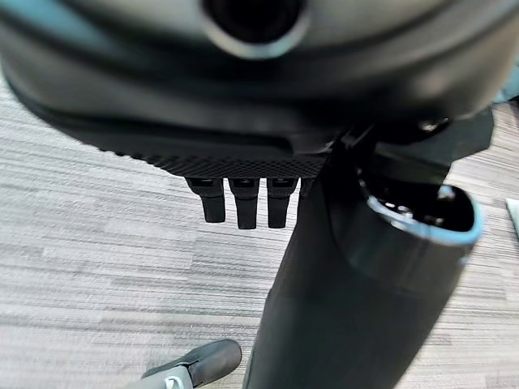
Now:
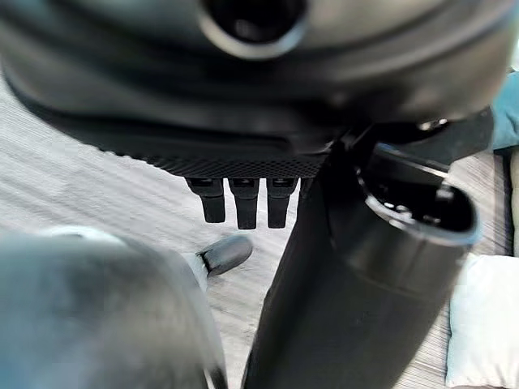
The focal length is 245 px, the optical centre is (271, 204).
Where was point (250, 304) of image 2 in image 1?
hidden
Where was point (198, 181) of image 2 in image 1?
on the gripper
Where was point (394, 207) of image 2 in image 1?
on the gripper
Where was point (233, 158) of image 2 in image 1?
on the gripper
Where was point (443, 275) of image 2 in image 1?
on the gripper
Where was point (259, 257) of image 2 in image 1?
hidden
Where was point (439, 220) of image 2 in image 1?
on the gripper
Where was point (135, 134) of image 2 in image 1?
on the gripper
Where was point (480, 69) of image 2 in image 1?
on the gripper
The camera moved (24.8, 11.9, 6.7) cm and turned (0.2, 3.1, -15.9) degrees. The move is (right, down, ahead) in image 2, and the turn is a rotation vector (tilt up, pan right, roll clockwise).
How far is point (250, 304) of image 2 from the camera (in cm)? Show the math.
In image 1: hidden, so can't triangulate
Depth by eye: about 60.8 cm
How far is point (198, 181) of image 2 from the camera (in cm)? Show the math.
In image 1: it moves with the camera, so can't triangulate
Depth by eye: about 12.2 cm
